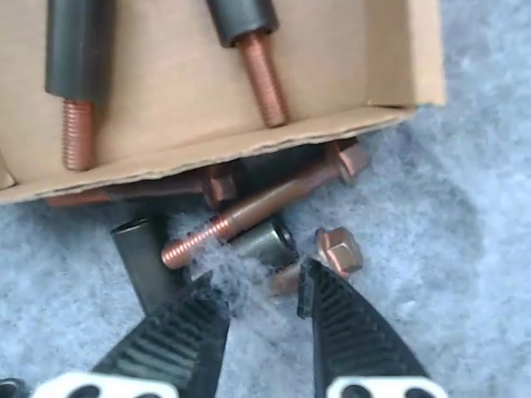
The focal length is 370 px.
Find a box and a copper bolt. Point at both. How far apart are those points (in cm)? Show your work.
Box: pixel (360, 61), depth ≈ 10.8 cm
Copper bolt: pixel (345, 159), depth ≈ 10.8 cm
Difference in the image plane ≈ 2.9 cm
Depth difference = 10.8 - 10.8 = 0.0 cm
Distance = √(difference in the image plane² + depth difference²) = √(2.9² + 0.0²) = 2.9 cm
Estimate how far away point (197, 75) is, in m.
0.116
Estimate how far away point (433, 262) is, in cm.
12.1
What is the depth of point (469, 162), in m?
0.111
